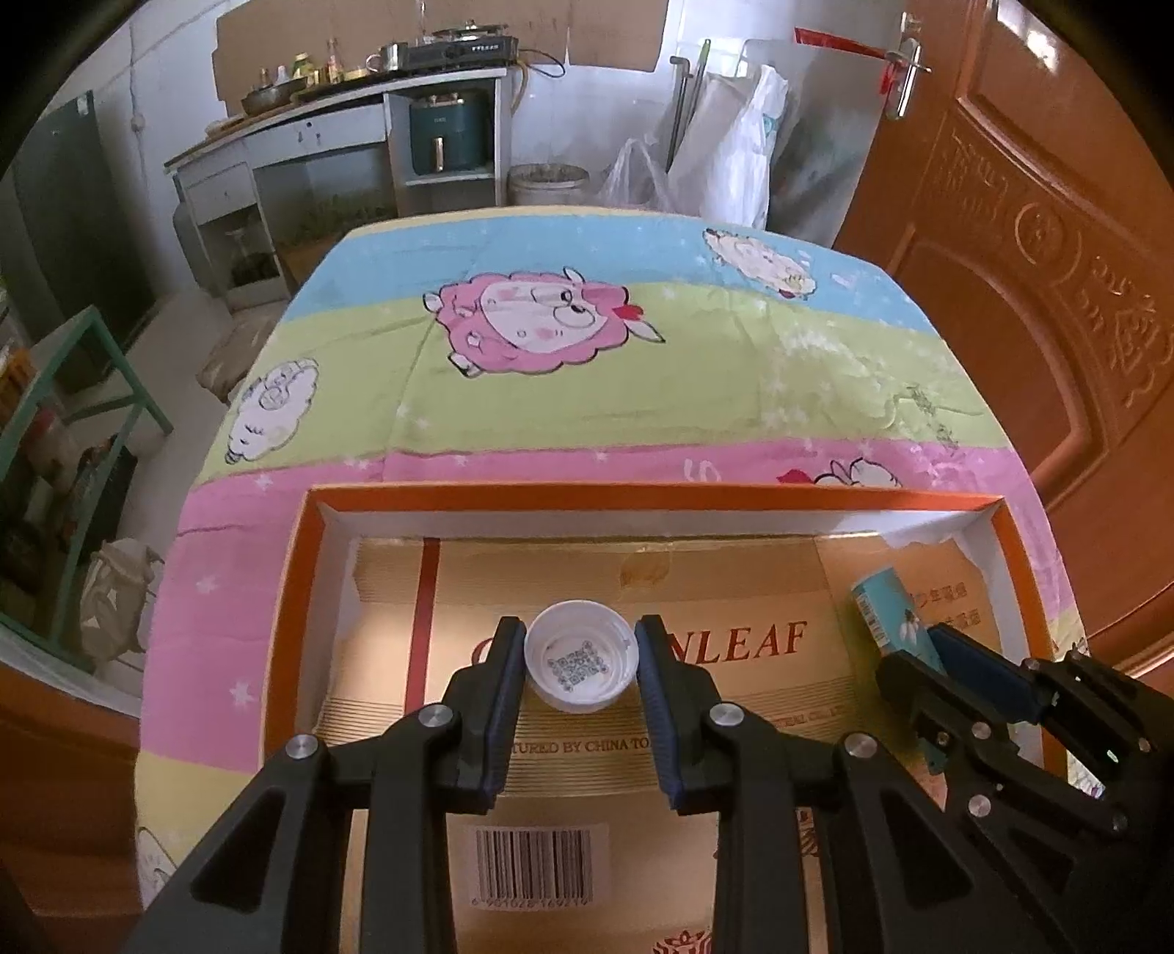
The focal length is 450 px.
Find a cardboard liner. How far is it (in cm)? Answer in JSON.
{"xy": [755, 579], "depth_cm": 15.5}
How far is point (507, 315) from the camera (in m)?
0.23
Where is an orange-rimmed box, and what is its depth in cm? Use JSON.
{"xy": [662, 492], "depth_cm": 13.9}
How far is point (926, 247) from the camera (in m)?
0.47
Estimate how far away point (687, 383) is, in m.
0.21
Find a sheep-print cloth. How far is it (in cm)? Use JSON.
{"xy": [602, 381], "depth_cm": 20.7}
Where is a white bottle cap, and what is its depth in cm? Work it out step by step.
Position in the image: (579, 665)
Opposite edges: (568, 600), (595, 712)
Size in pixels = √((595 − 568)² + (712 − 600)²) = 115 px
Real size ≈ 3.1 cm
Distance from the camera = focal length × real size / size in pixels = 450 × 3.1 / 115 = 12.1 cm
